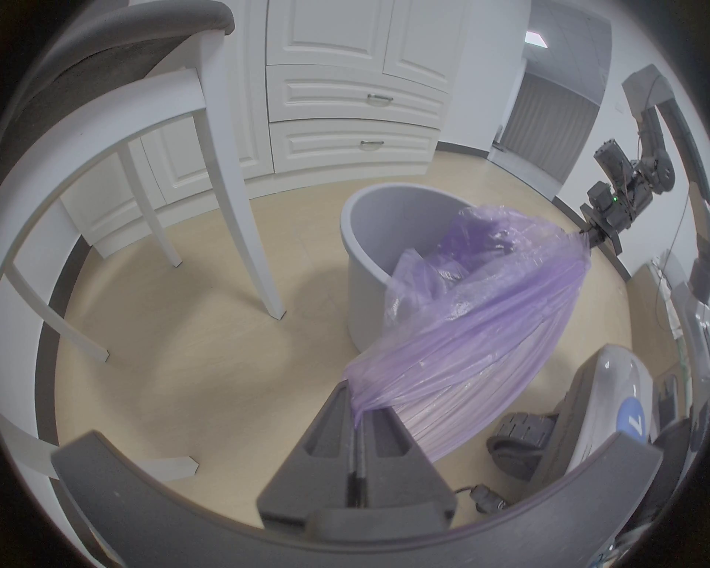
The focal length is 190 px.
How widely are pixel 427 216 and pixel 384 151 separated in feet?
2.128

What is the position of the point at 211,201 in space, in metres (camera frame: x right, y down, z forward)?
(-0.518, -0.302, 0.560)

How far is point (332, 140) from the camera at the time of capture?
1.987ft

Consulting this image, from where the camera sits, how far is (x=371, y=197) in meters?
0.235

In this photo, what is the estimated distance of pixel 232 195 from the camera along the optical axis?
0.533ft

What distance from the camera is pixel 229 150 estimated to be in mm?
134

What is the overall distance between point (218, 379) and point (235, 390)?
4.0cm

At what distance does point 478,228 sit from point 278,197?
686mm

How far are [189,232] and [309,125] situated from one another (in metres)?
0.545

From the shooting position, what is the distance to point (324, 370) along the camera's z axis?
31.5 cm

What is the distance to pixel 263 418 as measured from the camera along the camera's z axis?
253 mm

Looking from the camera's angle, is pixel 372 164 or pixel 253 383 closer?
pixel 253 383

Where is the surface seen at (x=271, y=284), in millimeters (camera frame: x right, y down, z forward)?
(-134, 0, 294)

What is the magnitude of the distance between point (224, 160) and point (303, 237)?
39.0 centimetres

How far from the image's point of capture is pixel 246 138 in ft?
1.514

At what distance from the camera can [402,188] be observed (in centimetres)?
25.5

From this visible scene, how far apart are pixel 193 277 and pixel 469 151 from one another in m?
2.510

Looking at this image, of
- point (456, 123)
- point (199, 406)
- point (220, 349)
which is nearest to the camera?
point (199, 406)

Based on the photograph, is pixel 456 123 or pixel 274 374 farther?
pixel 456 123

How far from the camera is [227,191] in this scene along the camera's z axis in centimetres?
15.6

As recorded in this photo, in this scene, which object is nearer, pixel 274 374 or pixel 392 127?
pixel 274 374

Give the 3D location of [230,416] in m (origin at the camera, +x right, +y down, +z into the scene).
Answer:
(-0.206, 0.219, 0.244)

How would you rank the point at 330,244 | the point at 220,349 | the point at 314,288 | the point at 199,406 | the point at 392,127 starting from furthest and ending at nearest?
the point at 392,127 > the point at 330,244 > the point at 314,288 > the point at 220,349 > the point at 199,406
